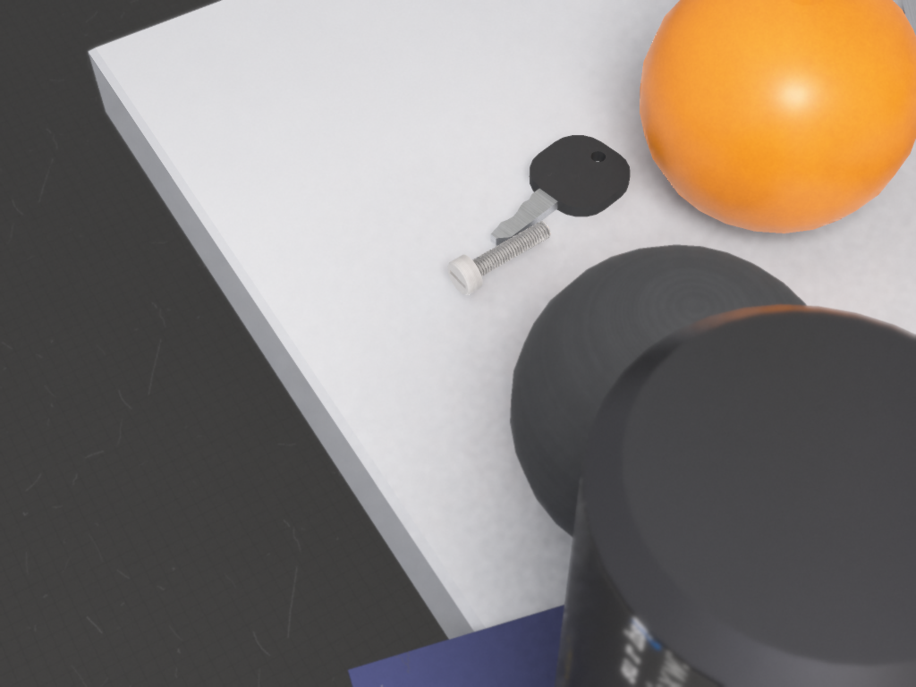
Operator: Length of the straight line joining the bolt seen at (475, 268) and the key seen at (569, 183)?
a) 8.2 centimeters
b) 4.2 centimeters
Robot: b
Operator: What is the depth value of the bolt seen at (475, 268)?
a) 18.6 centimeters
b) 58.7 centimeters
c) 33.0 centimeters
d) 104.4 centimeters
Robot: c
Operator: between the point at (817, 139) and the point at (745, 295) which is further from camera
a) the point at (817, 139)
b) the point at (745, 295)
Robot: a
Operator: Need depth of the key seen at (569, 183) from the camera.
a) 35.4 centimeters
b) 54.0 centimeters
Robot: a
Operator: Ranking the point at (5, 336) and the point at (680, 535) by distance from the camera, which comes out farther?
a) the point at (680, 535)
b) the point at (5, 336)
Robot: b
Operator: Depth reading at the point at (768, 242)?
a) 57.6 centimeters
b) 34.6 centimeters
Robot: b
